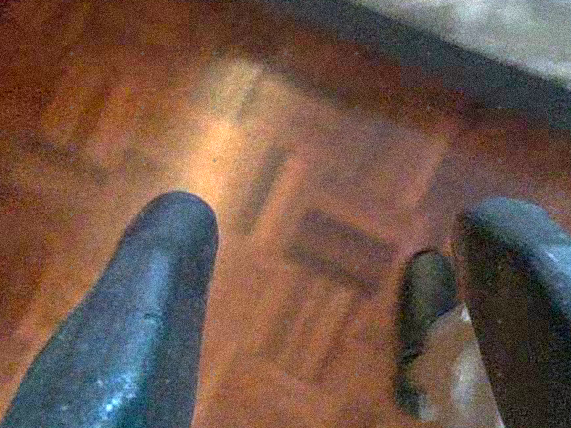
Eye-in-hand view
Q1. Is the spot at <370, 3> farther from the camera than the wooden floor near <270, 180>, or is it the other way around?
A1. the wooden floor near <270, 180>

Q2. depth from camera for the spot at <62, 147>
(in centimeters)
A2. approximately 75.7 centimeters

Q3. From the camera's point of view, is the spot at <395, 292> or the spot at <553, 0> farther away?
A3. the spot at <395, 292>

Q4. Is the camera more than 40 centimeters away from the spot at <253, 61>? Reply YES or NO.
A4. YES

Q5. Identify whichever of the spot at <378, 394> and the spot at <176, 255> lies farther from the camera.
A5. the spot at <378, 394>

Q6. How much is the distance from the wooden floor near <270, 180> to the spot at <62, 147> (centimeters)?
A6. approximately 30.6 centimeters

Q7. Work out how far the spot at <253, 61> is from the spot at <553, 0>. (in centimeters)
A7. approximately 43.2 centimeters

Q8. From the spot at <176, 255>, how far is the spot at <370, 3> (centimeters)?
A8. approximately 42.4 centimeters

